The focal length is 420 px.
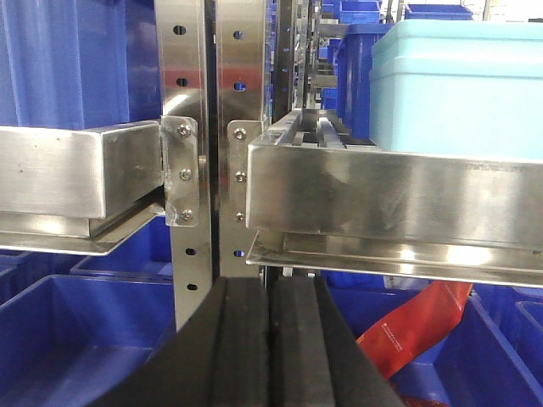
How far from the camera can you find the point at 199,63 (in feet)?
1.347

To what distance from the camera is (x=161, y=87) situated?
1.386 feet

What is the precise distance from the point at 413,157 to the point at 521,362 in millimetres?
613

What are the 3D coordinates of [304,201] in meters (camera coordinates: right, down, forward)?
(0.032, 0.013, 0.321)

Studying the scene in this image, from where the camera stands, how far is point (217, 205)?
47.0 centimetres

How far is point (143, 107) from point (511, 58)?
38.1 centimetres

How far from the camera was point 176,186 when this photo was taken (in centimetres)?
45.9

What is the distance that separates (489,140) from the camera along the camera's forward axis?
402 millimetres

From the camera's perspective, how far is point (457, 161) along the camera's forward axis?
0.998 ft

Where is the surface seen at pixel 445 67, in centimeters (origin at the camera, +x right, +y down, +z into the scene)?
(16.9, -10.8, 39.0)

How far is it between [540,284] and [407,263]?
9.6 centimetres

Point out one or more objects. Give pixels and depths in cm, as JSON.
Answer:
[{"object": "upright post", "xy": [191, 152], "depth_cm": 44.4}, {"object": "steel shelf rail", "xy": [399, 203], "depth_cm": 31.5}]

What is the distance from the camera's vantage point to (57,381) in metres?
0.847

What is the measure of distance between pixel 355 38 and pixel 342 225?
392mm

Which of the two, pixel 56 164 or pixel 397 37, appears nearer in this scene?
pixel 56 164

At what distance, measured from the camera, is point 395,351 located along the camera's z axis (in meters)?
0.829

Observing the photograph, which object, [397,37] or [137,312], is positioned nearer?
[397,37]
